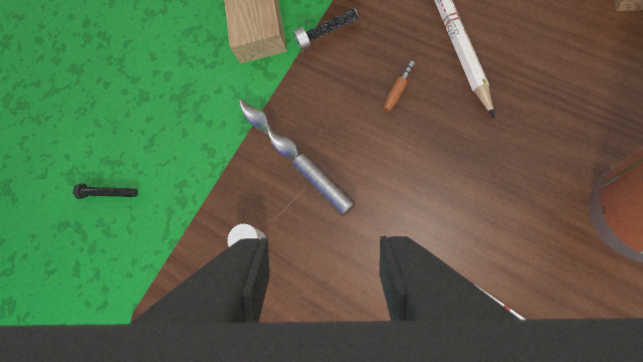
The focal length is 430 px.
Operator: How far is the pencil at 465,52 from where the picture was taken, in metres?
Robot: Close to 0.259 m.
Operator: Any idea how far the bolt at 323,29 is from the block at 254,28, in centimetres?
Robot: My estimate is 4.5 cm.
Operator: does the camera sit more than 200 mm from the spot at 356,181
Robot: yep
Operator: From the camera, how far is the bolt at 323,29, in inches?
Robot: About 11.1 in.
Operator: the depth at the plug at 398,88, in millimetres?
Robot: About 264 mm.
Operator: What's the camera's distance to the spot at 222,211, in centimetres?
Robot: I'd say 26.9 cm.
